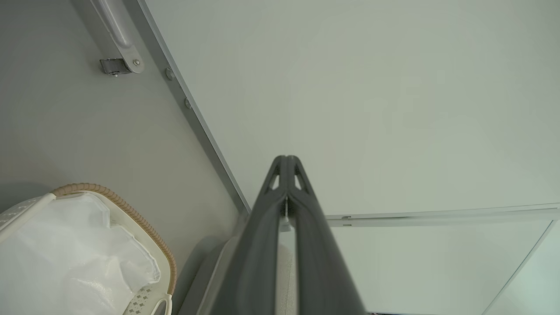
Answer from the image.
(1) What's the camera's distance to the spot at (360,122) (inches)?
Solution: approx. 23.3 inches
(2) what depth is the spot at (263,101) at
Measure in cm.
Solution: approx. 60.5 centimetres
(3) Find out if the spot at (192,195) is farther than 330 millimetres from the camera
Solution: yes
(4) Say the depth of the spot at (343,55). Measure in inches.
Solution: approx. 19.6 inches
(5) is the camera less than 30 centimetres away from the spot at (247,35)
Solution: no
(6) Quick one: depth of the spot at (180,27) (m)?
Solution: approx. 0.523 metres
